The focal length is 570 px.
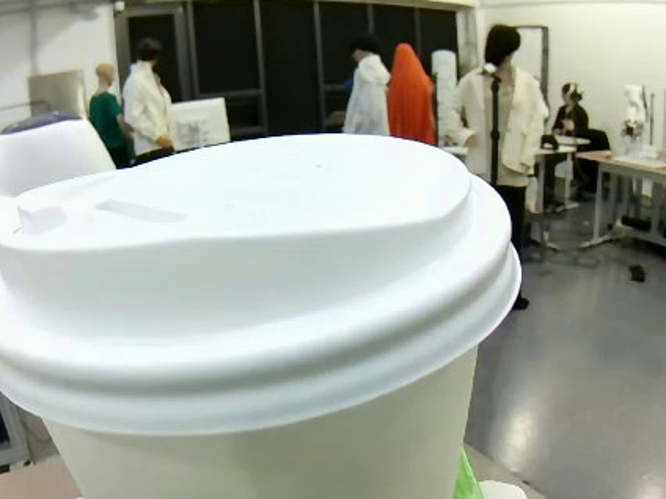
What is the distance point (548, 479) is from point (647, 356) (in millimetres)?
1326

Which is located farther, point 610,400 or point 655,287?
point 655,287

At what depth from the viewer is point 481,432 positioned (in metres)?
2.36

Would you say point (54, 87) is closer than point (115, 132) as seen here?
No

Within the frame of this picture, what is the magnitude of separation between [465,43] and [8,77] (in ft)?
20.96

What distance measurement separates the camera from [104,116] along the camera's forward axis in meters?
4.34

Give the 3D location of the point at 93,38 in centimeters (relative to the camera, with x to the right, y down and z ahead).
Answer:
(-260.3, -241.4, 571.0)

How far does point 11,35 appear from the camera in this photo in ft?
17.05

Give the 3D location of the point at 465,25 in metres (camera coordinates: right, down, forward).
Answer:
(2.063, -3.418, 8.161)

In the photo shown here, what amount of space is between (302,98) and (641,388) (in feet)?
18.54

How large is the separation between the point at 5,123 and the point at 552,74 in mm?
6661

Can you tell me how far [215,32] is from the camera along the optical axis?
6418 mm

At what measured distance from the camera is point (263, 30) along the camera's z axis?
6.73 meters

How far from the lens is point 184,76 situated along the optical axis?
20.773 ft

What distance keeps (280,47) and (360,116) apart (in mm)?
3631

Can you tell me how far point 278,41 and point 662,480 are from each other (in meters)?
6.40

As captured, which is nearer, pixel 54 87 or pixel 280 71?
pixel 54 87

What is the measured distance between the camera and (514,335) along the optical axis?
3249 mm

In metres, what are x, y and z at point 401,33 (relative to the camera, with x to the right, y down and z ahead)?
(1.019, -3.100, 7.814)

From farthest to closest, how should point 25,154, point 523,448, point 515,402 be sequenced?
1. point 515,402
2. point 523,448
3. point 25,154

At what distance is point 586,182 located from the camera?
18.969ft

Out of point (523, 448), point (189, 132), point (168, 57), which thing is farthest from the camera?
point (168, 57)

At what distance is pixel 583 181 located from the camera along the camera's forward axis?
231.46 inches
